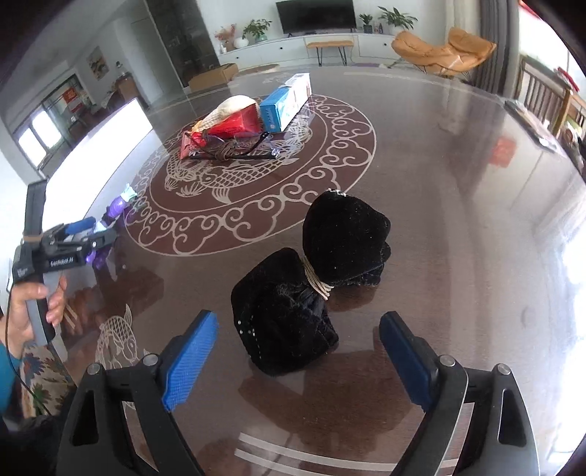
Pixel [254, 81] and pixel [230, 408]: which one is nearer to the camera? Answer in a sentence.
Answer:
Weighing pixel [254, 81] against pixel [230, 408] for camera distance, the nearer is pixel [230, 408].
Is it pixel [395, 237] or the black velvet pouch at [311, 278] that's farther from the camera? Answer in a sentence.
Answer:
In this photo, of pixel [395, 237] and the black velvet pouch at [311, 278], the more distant one is pixel [395, 237].
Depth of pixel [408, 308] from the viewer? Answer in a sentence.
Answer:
Relative to the camera, pixel [408, 308] sits at a depth of 12.0 centimeters.
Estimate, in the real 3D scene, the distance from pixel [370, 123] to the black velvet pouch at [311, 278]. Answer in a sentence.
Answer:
Pixel [370, 123] and the black velvet pouch at [311, 278] sit about 21.1 centimeters from each other.
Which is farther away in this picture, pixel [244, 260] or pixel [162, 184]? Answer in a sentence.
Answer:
Looking at pixel [244, 260] and pixel [162, 184], the one further back is pixel [162, 184].
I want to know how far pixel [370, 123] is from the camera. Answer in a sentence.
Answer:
From where the picture was taken, pixel [370, 123] is about 22.2 centimeters away.
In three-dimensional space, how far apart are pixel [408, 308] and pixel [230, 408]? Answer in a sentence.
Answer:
The straight-line distance between pixel [408, 308] and pixel [230, 408] is 12.4 centimeters.
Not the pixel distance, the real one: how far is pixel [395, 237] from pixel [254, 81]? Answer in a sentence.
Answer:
The straight-line distance between pixel [395, 237] and pixel [254, 81] is 47.8 centimeters.
